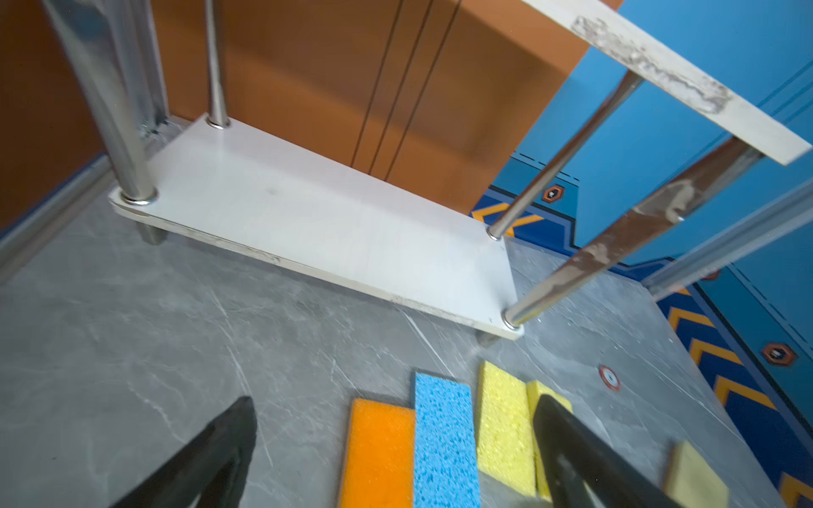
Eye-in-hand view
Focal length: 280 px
If I'm looking into the lens and want the orange foam sponge at <377, 482> moved next to the thick yellow sponge at <504, 426>, do I move it to my left or right?
Answer: left
If the camera were centred on the orange foam sponge at <377, 482> and should pan to centre the thick yellow sponge at <504, 426>, which pan direction would be an error, right or left?
Answer: left
